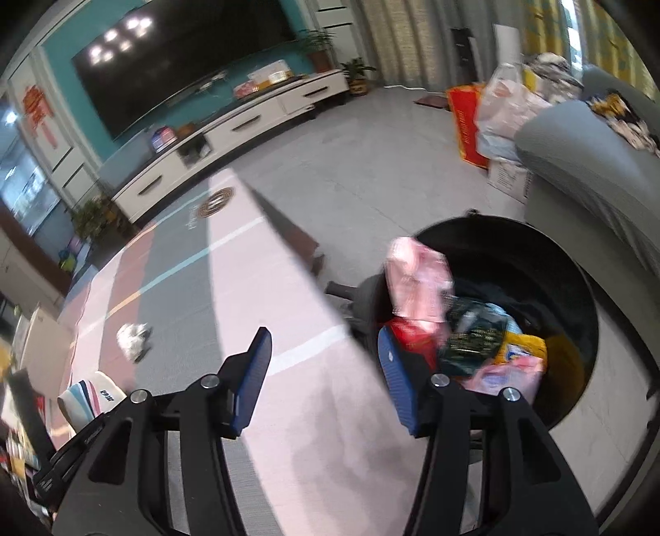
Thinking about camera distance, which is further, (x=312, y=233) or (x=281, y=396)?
(x=312, y=233)

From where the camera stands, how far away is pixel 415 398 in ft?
0.23

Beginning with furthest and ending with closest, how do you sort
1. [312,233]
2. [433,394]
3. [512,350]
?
[312,233] > [512,350] > [433,394]

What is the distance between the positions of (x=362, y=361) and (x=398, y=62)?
2582 millimetres

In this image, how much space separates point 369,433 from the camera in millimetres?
152

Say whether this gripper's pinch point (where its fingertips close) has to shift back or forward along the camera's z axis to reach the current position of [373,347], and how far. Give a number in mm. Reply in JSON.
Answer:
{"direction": "forward", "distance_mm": 55}

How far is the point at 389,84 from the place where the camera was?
2011 millimetres

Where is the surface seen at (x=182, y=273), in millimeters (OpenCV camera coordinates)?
(-211, 9, 328)

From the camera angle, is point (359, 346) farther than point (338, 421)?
Yes

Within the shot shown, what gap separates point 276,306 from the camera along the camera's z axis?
0.24 meters

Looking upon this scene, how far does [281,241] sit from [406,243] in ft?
0.52

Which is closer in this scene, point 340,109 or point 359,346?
point 359,346

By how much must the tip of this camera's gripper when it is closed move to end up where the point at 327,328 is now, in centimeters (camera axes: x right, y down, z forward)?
(-0.1, 1.6, 8.6)

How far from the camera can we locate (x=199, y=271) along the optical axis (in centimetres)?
31.8

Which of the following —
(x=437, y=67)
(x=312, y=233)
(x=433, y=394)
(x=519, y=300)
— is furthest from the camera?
(x=437, y=67)

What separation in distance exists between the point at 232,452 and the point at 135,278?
37.1 centimetres

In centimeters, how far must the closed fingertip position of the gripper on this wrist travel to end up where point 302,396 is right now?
8.7

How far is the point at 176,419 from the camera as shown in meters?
0.06

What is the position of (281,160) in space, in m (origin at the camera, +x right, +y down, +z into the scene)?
(-0.278, -0.660, 1.444)

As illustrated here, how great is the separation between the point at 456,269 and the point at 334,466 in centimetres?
23.6

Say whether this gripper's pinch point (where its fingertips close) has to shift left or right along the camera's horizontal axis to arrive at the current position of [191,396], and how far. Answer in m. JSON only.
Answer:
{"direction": "left", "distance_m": 0.044}

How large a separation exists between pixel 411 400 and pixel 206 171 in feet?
6.61

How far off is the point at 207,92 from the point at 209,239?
6.219 feet

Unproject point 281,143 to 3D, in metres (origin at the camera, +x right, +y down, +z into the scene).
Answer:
(-0.324, -0.877, 1.625)

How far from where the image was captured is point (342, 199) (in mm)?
1014

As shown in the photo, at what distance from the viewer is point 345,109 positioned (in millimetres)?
1784

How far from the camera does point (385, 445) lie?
14.3 cm
